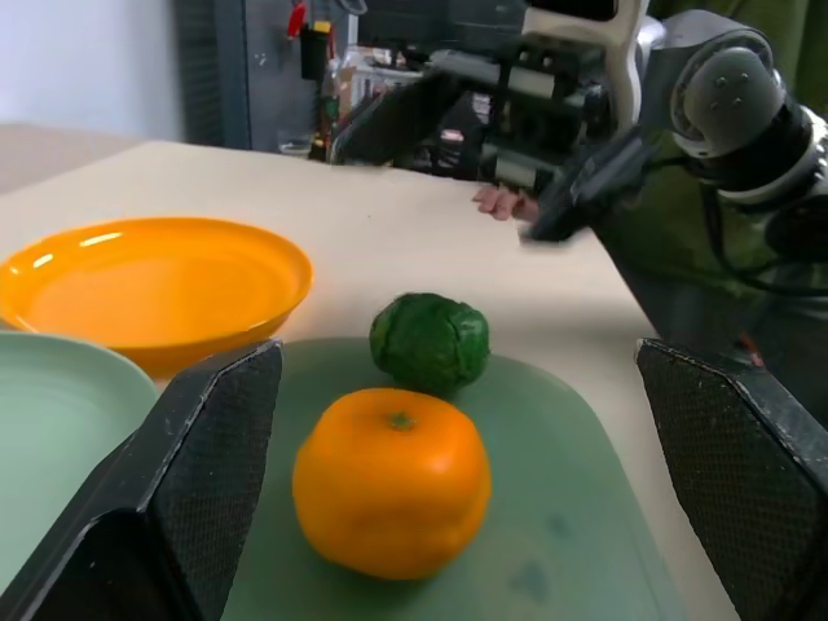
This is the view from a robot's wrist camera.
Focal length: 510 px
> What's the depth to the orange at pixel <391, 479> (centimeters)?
16.2 centimeters
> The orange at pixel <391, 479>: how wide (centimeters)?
6.9 centimeters
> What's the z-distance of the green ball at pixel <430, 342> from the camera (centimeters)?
25.5 centimeters
